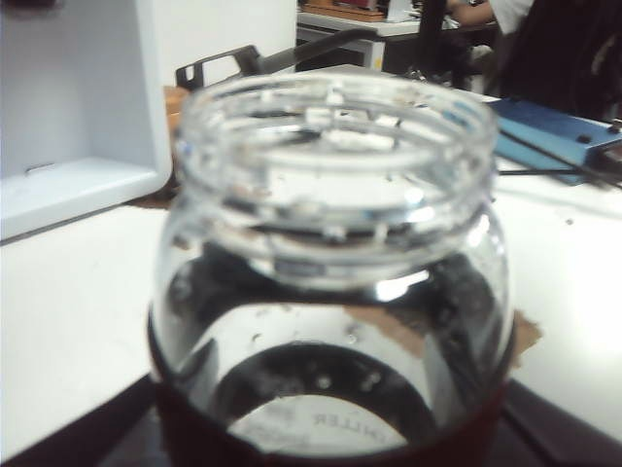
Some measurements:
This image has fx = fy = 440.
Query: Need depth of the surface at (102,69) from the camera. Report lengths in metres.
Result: About 0.282 m from the camera.
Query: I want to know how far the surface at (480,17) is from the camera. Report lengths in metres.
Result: It's 1.490 m away.
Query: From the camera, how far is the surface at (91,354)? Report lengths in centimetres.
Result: 23.2 cm, roughly.
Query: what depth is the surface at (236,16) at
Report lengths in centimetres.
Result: Maybe 62.7 cm.
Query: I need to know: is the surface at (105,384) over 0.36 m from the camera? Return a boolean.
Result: False
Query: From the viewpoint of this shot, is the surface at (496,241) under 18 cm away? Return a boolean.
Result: False
